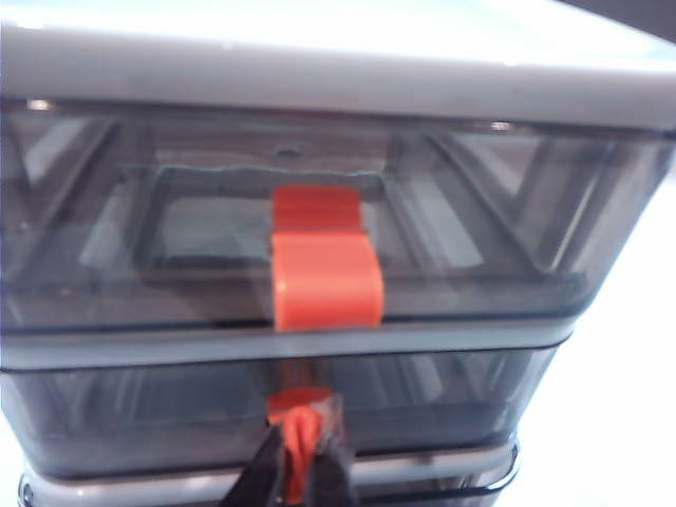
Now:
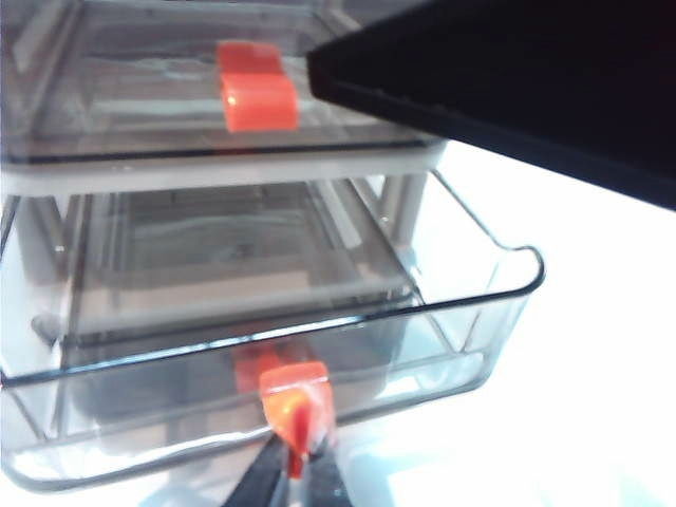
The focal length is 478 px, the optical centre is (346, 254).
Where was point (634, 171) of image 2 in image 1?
moved
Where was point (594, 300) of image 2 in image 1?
out of view
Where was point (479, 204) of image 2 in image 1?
hidden
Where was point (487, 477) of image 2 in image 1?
out of view
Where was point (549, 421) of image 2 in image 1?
out of view
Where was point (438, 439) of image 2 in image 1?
out of view
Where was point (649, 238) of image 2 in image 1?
out of view
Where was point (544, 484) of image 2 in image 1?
out of view
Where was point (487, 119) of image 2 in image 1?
moved
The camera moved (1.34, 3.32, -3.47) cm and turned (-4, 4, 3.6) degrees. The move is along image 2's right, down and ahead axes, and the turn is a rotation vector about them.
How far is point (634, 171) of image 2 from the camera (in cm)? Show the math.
Match in image 1: it moved, so can't triangulate
Depth by eye ≈ 8.5 cm
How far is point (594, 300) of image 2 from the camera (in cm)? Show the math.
Match in image 1: out of view, so can't triangulate
Depth by eye ≈ 26.2 cm
